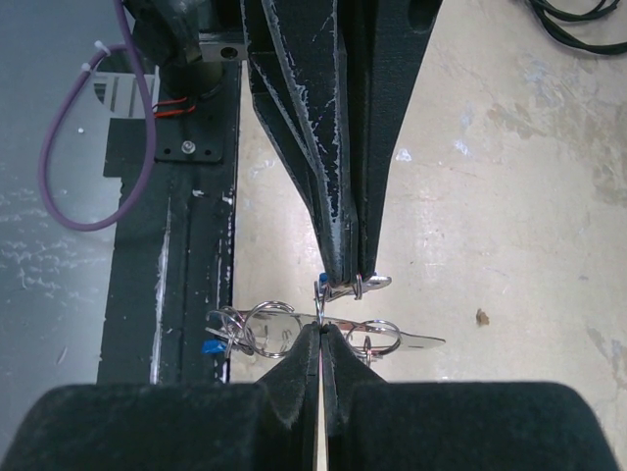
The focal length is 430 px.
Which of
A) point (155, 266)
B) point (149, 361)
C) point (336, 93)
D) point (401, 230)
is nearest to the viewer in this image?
point (336, 93)

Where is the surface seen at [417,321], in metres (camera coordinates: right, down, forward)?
(0.103, 0.085, 0.416)

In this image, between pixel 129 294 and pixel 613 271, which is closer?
pixel 129 294

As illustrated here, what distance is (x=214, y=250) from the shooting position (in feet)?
1.367

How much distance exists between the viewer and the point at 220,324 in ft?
1.298

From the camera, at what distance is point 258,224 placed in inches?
16.97

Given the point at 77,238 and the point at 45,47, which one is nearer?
the point at 77,238

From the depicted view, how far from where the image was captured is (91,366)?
0.374 m

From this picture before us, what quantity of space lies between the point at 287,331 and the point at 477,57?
0.399m

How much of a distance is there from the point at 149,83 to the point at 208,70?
74 millimetres

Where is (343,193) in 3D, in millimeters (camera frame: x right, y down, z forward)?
(9, -12, 125)

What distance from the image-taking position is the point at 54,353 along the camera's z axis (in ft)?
1.228

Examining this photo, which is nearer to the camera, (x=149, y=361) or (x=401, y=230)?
(x=149, y=361)

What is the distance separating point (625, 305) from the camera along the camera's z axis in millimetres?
439

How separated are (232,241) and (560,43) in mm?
483

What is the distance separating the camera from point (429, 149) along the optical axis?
0.472 metres

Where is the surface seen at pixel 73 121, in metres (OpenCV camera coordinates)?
(-0.244, -0.116, 0.439)

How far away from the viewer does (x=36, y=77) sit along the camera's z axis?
17.71 inches

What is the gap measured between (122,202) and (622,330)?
1.727ft

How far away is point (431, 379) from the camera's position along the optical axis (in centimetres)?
41.7

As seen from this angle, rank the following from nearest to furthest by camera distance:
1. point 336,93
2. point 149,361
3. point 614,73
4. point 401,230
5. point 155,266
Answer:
point 336,93 → point 149,361 → point 155,266 → point 401,230 → point 614,73

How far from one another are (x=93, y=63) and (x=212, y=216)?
21.1 centimetres

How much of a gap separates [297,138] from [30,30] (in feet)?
1.560
